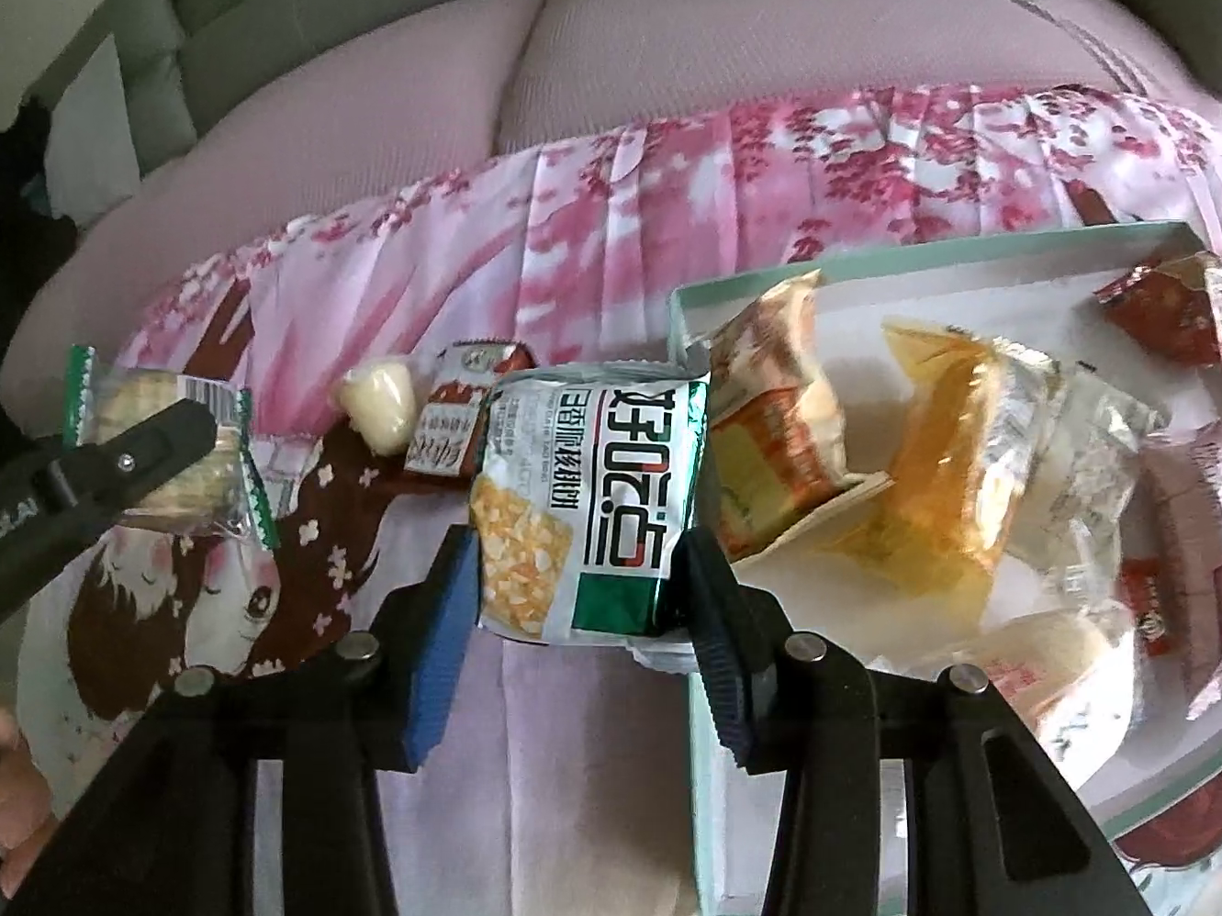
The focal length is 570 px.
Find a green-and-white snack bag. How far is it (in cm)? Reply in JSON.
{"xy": [590, 506], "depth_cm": 11.4}
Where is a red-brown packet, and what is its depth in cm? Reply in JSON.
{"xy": [464, 423], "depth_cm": 22.7}
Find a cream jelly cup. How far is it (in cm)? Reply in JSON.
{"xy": [379, 401], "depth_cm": 24.7}
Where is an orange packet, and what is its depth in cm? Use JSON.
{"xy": [941, 441], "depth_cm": 13.7}
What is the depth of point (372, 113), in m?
0.534
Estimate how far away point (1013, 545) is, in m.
0.146
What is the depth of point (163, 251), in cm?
57.5
